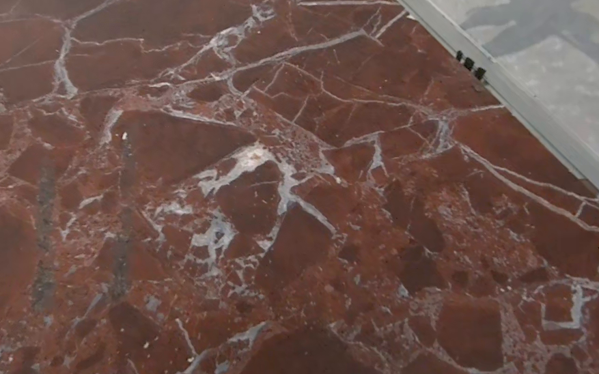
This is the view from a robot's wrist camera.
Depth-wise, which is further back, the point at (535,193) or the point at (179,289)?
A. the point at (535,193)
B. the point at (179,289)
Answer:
A
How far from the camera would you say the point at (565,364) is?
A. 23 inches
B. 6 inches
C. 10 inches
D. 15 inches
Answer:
C
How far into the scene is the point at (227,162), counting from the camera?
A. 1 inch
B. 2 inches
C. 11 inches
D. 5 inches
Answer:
C
